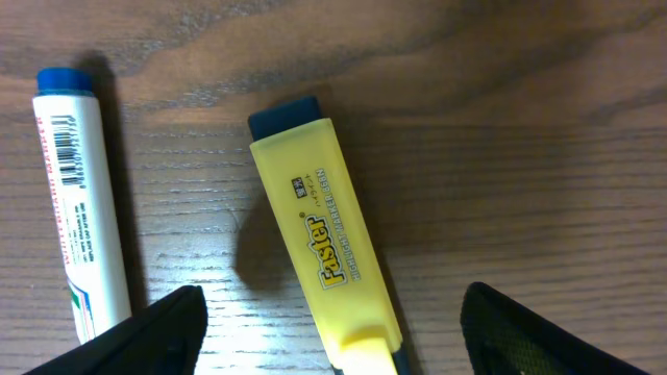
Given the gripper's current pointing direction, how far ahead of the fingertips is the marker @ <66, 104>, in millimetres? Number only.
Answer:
27
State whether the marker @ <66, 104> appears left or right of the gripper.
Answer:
left
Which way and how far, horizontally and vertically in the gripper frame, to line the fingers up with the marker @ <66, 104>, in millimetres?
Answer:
left 78 / up 52
